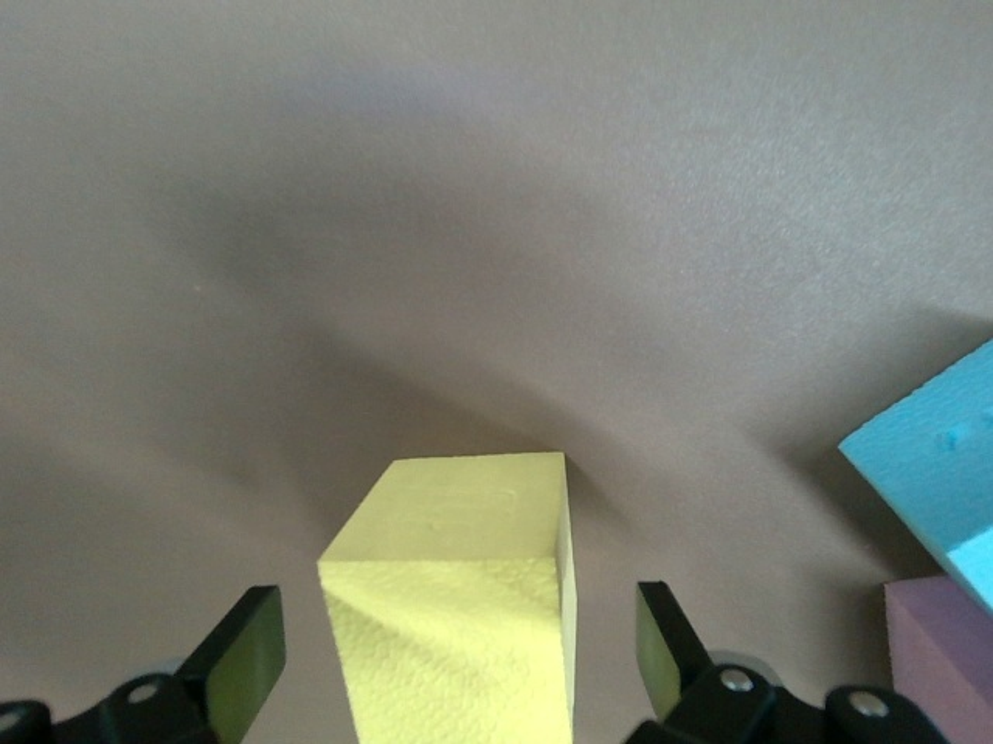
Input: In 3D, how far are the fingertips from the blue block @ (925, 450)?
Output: 12.9 centimetres in a straight line.
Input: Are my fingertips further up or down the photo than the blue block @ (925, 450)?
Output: The fingertips are further down in the photo.
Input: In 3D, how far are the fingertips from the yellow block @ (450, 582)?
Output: 3.4 centimetres in a straight line.
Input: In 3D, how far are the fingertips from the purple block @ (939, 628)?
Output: 13.9 centimetres in a straight line.
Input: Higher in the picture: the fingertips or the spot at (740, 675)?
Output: The fingertips are higher in the picture.
